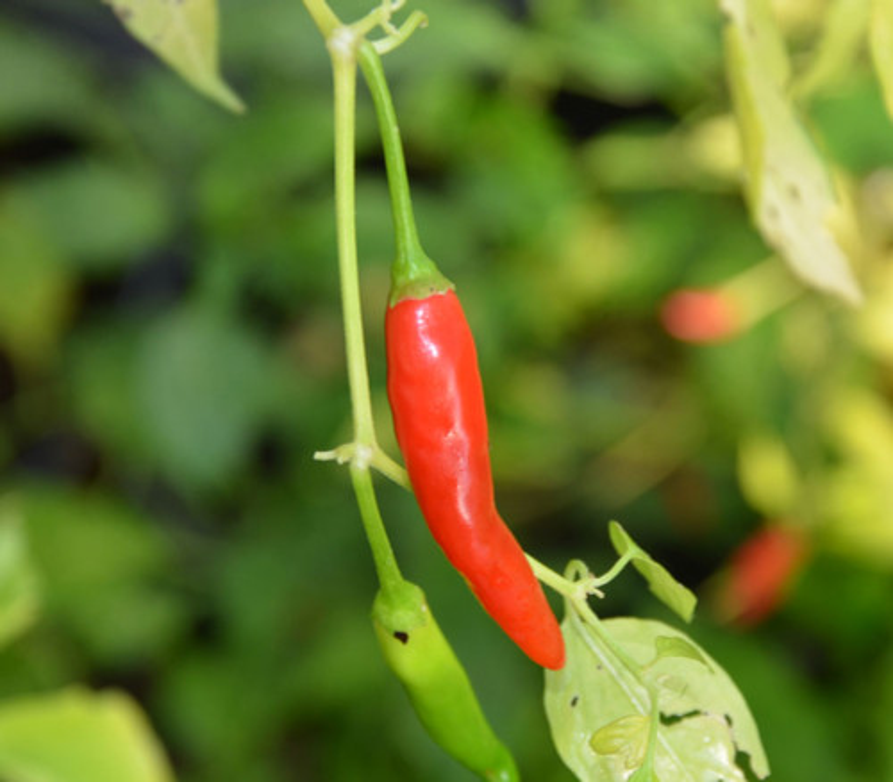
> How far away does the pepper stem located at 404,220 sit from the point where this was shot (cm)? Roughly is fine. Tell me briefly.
It's 19 cm away.
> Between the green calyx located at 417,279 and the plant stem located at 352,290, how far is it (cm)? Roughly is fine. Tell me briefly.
2 cm or so.
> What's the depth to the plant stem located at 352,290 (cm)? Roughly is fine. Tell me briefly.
It's about 17 cm away.
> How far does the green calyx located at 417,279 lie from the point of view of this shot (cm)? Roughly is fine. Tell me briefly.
The camera is 19 cm from the green calyx located at 417,279.
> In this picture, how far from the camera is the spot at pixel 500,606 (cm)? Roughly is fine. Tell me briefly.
It's about 19 cm away.
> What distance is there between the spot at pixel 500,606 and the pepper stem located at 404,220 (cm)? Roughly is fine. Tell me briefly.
It comes to 4 cm.
